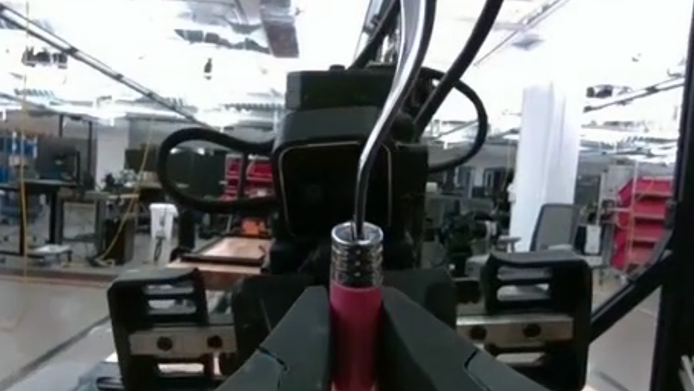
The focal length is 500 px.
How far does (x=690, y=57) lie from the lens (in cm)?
62.3

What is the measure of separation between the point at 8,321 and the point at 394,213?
4.015 m

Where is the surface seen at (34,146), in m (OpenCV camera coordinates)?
(-3.210, -0.508, 4.883)

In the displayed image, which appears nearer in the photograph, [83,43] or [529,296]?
[529,296]

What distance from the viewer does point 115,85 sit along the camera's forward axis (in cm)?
509.7

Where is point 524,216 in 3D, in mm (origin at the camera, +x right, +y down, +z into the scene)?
(1650, 207, 4763)

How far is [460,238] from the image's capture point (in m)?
1.774

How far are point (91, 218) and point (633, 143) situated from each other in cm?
572.8

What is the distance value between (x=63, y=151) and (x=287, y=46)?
8.309 ft

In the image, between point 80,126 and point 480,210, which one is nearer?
point 480,210

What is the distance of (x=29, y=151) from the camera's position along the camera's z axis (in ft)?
16.154

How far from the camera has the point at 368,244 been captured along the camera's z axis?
91mm

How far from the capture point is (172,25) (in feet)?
15.944

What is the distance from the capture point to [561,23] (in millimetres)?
4866

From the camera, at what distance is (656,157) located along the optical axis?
5.302 m

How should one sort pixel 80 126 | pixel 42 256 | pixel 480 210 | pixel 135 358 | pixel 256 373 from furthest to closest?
pixel 80 126, pixel 42 256, pixel 480 210, pixel 135 358, pixel 256 373

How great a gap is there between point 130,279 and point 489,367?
15.7 centimetres

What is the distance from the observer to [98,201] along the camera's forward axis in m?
5.027

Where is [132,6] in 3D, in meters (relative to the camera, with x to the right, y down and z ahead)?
(-2.020, -1.769, 4.612)

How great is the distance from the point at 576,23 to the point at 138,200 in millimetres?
4648

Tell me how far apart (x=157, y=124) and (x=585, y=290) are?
5.593 m

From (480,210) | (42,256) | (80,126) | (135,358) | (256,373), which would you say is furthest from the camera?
(80,126)

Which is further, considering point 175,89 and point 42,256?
point 175,89
